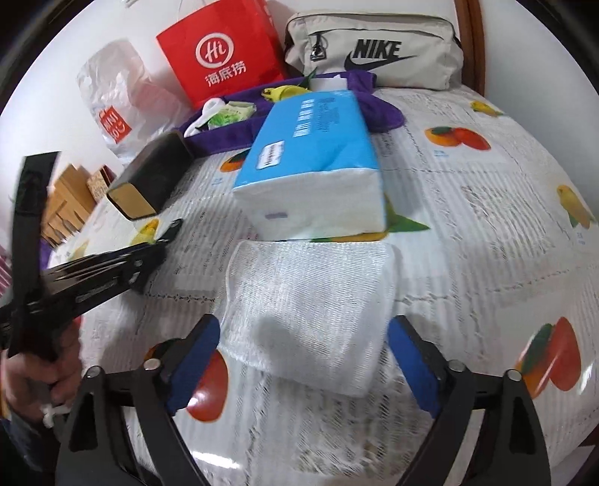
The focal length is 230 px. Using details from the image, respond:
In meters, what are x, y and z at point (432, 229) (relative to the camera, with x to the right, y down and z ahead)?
(0.088, -0.017, 0.141)

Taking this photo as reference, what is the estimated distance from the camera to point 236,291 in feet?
0.50

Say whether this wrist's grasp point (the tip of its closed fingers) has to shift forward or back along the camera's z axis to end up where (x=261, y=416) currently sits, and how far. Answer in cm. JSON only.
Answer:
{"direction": "back", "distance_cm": 2.8}

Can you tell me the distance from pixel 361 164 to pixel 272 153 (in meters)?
0.06

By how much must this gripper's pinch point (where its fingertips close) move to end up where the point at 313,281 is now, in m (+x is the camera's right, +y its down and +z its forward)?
(0.005, -0.020, 0.013)

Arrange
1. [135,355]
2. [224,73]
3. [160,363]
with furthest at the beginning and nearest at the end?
[224,73], [135,355], [160,363]

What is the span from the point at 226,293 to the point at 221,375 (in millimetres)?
57

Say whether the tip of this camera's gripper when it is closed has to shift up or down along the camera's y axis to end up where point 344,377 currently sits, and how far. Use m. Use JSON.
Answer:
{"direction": "down", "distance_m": 0.027}

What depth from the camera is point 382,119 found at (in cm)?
22.0

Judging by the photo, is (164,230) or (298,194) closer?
(298,194)

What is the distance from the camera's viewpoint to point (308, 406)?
100 mm

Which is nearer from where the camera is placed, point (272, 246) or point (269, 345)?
point (269, 345)

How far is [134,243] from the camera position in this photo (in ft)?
0.76

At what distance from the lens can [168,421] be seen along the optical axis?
0.04 metres

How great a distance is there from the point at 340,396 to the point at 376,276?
2.85 inches

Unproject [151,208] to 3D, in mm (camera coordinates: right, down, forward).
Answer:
(-192, -58, 239)

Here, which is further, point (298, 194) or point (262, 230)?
point (262, 230)

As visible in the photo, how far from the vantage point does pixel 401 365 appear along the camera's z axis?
8.7cm

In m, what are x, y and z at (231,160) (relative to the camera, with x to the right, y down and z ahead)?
(-0.093, -0.121, 0.268)

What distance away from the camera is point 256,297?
14.6 cm

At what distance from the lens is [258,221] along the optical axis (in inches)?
5.99

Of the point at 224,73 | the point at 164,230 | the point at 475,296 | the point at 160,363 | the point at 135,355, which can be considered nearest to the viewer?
the point at 160,363

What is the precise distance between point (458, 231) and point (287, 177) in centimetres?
12.1

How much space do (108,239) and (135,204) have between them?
0.10 meters

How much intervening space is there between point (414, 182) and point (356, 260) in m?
0.09

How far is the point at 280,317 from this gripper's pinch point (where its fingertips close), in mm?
16

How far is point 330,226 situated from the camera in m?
0.15
